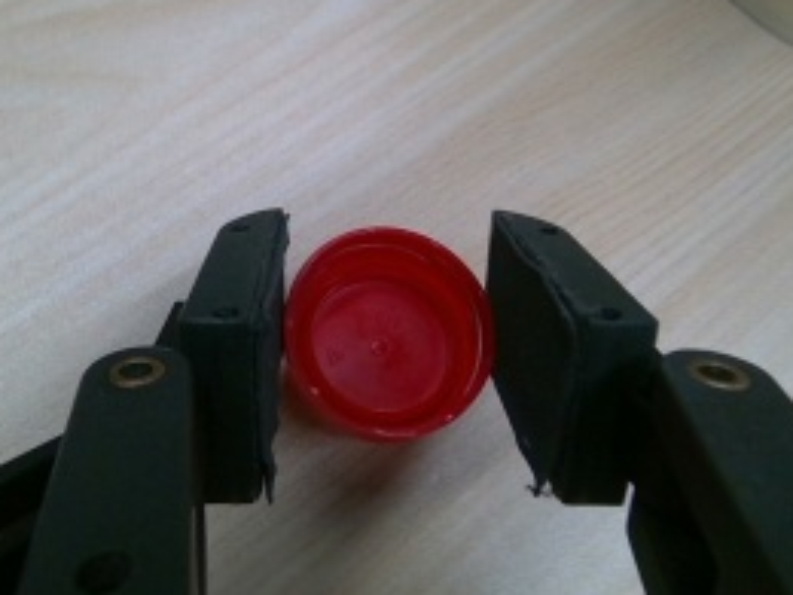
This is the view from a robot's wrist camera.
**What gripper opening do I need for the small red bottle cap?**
Something like 2.8 cm.

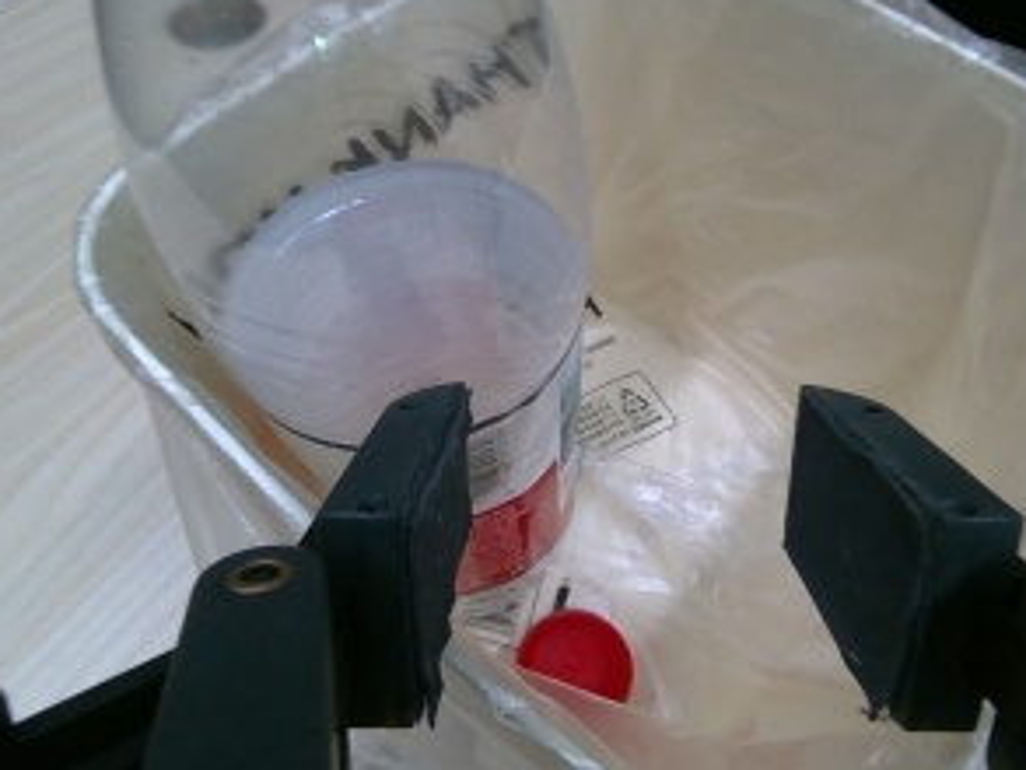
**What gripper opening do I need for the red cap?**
Something like 2.0 cm.

